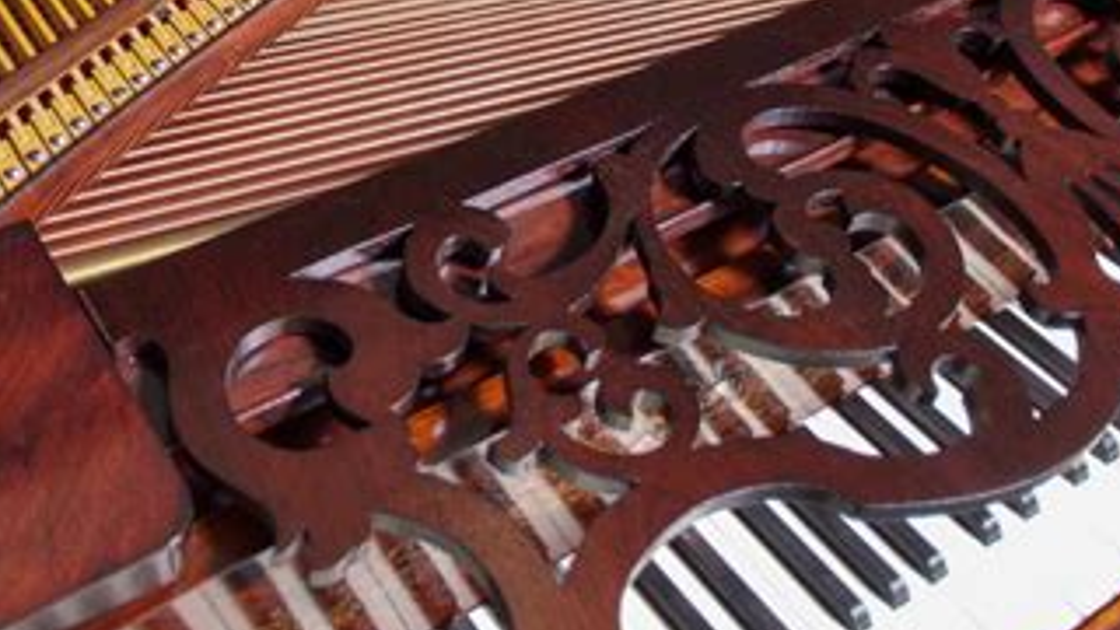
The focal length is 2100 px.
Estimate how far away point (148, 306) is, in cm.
76.8
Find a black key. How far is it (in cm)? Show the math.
Position in the image: (904, 446)
Opposite edges: (841, 400), (999, 540)
Apparent size = √((999 − 841)² + (540 − 400)²) = 211 px
Real size ≈ 8.3 cm
Depth = focal length × real size ÷ apparent size = 2100 × 8.3 ÷ 211 = 82.6 cm
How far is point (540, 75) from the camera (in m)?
0.921
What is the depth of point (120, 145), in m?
0.877
